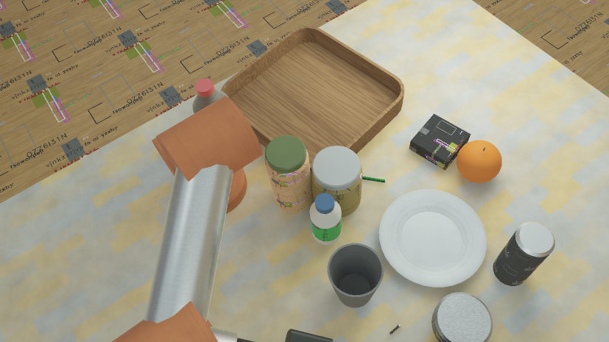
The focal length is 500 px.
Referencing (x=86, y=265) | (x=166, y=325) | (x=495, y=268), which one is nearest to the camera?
(x=166, y=325)

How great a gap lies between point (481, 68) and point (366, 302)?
0.56 metres

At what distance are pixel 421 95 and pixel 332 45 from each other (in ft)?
0.71

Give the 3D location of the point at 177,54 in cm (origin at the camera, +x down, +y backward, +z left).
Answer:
(-45.9, -195.8, 50.2)

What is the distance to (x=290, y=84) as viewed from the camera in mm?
1029

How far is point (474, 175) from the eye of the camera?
840 millimetres

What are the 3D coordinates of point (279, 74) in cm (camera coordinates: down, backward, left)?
(-20.4, -104.5, 5.3)

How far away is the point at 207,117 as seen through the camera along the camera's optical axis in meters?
0.62

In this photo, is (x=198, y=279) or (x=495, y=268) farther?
(x=495, y=268)

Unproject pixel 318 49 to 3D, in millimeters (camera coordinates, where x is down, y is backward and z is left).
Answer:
(-264, -1074, -31)

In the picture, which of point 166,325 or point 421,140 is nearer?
point 166,325

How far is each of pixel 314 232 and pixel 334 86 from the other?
343mm

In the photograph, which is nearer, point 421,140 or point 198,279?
point 198,279

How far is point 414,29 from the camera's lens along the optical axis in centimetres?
109.0

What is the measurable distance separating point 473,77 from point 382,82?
18.7cm

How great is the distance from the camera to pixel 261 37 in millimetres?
1975

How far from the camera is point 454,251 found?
2.673 ft

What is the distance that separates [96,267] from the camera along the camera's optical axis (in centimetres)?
85.1

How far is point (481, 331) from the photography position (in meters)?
0.72

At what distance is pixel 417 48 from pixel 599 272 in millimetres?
556

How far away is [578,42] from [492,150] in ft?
4.32

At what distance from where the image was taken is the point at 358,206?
86.7 centimetres

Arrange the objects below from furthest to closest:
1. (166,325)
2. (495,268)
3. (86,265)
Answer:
(86,265) > (495,268) > (166,325)
